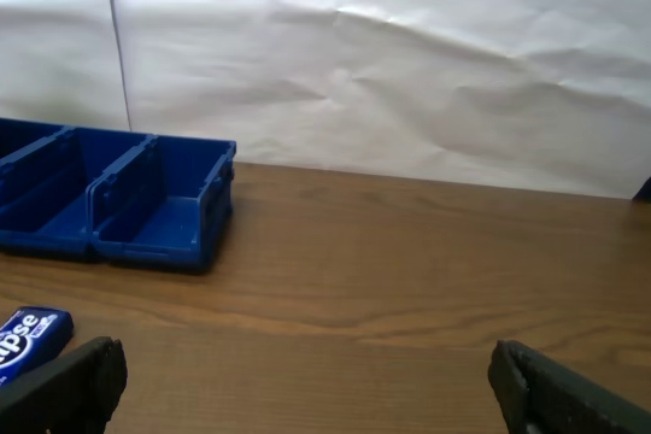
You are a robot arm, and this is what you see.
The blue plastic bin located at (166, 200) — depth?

The depth is 48.4 centimeters.

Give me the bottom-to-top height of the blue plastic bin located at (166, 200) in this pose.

It stands 8.6 centimeters high.

